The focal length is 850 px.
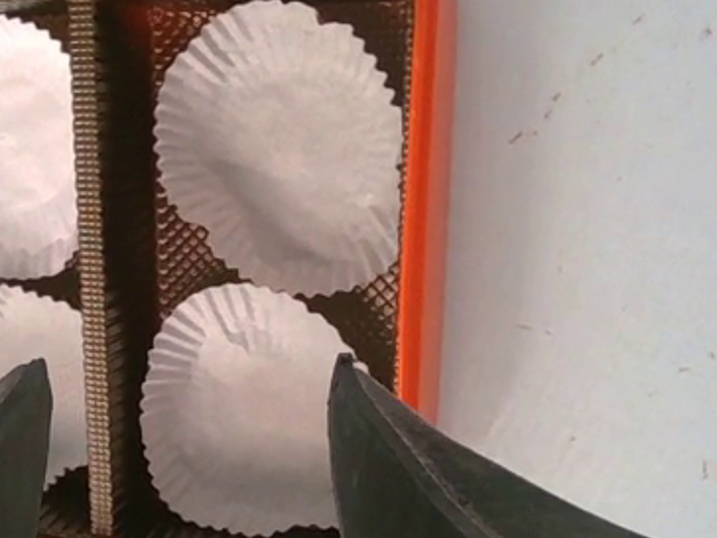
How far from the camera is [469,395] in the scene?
299mm

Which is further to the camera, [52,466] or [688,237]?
[52,466]

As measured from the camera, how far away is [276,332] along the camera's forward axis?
0.290 m

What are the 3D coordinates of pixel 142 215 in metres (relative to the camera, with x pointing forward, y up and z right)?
(0.289, 0.019, -0.076)

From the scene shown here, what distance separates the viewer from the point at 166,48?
287 mm

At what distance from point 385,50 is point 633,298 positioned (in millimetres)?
109

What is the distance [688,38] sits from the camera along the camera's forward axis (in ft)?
0.870

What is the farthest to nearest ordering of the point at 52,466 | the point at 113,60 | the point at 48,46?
the point at 52,466 → the point at 48,46 → the point at 113,60

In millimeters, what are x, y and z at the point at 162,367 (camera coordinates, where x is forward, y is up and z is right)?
(298, -35, -71)

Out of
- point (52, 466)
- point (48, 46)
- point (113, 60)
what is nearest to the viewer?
point (113, 60)

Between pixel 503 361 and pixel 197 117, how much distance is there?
0.428 feet

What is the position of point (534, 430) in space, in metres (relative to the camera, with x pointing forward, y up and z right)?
(0.297, -0.054, 0.057)

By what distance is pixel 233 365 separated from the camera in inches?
11.74

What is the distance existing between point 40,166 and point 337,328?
0.423 ft

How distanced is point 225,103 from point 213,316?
0.073m

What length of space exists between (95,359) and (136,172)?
0.066m

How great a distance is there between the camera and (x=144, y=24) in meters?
0.280

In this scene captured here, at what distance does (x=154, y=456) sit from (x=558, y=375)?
0.465ft

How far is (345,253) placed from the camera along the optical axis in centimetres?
27.8

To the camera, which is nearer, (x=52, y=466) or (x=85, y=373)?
(x=85, y=373)

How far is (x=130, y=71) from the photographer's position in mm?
276

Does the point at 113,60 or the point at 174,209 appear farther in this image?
the point at 174,209

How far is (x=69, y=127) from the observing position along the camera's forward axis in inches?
11.82
